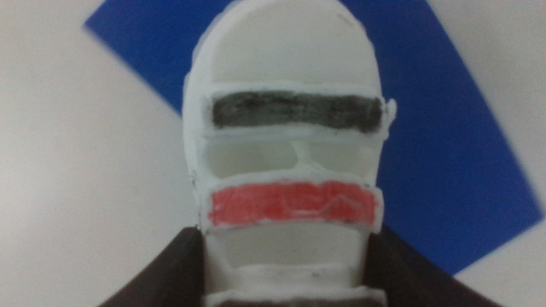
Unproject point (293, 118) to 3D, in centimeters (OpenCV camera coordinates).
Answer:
(0.5, -0.9, 9.9)

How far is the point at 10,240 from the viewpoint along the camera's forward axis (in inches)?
7.23

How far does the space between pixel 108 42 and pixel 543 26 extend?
0.605ft

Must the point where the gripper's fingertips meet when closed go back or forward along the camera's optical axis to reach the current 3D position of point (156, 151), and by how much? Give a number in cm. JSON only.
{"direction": "forward", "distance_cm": 5.5}

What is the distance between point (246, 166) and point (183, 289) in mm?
34

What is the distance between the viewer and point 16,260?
188 mm

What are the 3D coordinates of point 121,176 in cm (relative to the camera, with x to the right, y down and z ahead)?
(-6.9, 1.0, 17.8)

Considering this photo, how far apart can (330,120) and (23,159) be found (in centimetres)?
14.3

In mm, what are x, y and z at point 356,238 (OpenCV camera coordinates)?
(22, 23, 104)

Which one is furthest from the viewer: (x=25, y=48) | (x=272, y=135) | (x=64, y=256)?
(x=64, y=256)

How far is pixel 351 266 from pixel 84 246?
143mm

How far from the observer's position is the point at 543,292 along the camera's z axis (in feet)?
0.78

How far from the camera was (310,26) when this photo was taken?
10.3cm

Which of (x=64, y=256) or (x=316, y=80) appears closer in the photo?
(x=316, y=80)

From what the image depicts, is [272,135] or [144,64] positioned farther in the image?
[144,64]

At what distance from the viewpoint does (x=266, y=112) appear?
9.8cm

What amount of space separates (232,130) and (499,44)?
0.14 meters

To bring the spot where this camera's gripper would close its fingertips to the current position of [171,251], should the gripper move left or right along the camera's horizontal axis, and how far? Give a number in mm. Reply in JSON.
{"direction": "left", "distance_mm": 30}

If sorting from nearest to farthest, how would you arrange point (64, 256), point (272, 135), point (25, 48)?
point (272, 135), point (25, 48), point (64, 256)

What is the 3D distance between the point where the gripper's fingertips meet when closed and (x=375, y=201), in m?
0.08

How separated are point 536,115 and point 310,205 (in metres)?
0.15

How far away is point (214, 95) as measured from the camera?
9.6 centimetres

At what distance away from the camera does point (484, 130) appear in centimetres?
18.4

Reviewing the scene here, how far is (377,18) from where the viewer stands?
159 millimetres

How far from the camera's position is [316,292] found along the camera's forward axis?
0.316ft

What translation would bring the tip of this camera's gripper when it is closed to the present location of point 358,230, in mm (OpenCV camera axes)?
(19, -10, -15)
